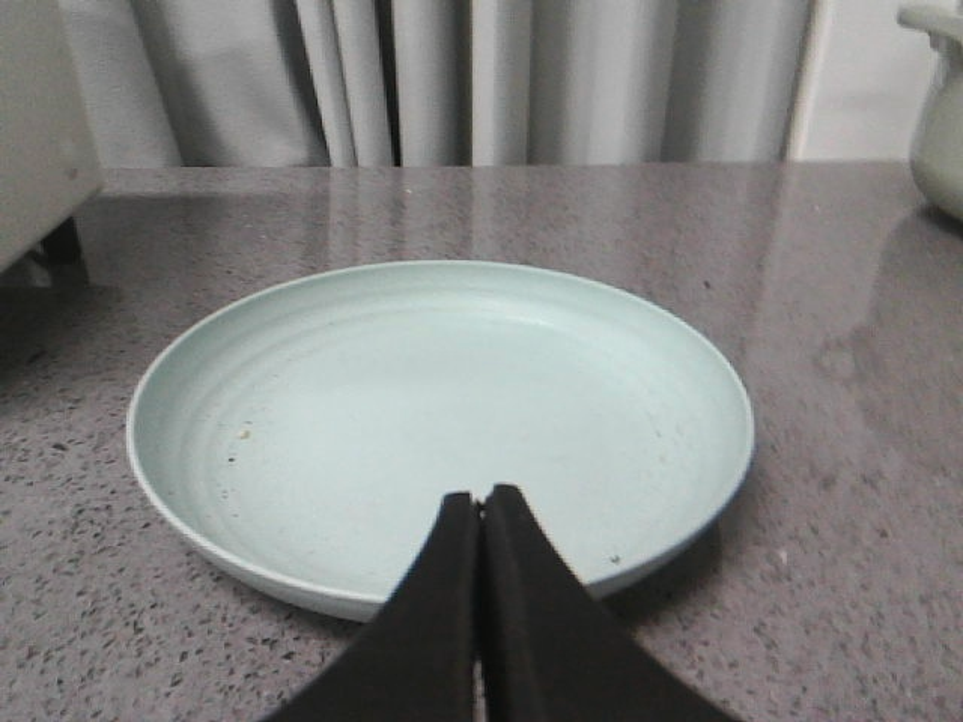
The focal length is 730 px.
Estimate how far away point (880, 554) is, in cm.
22.1
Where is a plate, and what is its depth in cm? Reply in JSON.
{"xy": [306, 427], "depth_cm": 26.3}
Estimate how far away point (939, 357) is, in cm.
32.9
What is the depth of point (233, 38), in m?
0.560
